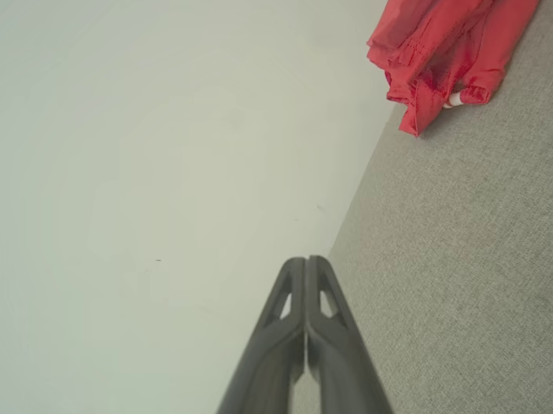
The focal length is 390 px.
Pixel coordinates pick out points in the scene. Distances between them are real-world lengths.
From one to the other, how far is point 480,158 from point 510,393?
0.555ft

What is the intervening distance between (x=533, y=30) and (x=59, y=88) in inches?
24.13

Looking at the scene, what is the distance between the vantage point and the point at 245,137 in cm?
65.5

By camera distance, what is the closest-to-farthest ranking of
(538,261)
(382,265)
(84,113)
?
(538,261)
(382,265)
(84,113)

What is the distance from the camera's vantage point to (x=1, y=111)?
0.62m

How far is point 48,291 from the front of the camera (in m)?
0.67

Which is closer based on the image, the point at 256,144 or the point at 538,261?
the point at 538,261

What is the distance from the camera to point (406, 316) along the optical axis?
0.28 meters

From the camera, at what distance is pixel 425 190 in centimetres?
33.9

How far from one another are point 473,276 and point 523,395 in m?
0.08

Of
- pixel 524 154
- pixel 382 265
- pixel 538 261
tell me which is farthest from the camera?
pixel 382 265

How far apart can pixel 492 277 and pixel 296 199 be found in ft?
1.56

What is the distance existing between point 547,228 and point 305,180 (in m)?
0.49

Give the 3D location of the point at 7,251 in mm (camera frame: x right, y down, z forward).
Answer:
(-439, 75, 668)

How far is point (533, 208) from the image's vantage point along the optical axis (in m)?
0.20

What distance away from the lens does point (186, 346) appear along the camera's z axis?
2.352 ft

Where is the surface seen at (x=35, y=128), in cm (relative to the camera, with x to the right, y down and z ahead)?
(-36.0, -11.6, 63.4)

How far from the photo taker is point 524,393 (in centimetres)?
16.1

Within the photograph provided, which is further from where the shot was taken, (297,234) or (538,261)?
(297,234)

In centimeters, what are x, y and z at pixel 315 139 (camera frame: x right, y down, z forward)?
(6.4, -11.0, 65.0)

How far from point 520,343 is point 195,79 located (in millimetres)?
584

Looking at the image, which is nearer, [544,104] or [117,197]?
[544,104]

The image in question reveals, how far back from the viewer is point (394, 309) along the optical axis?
1.002 feet
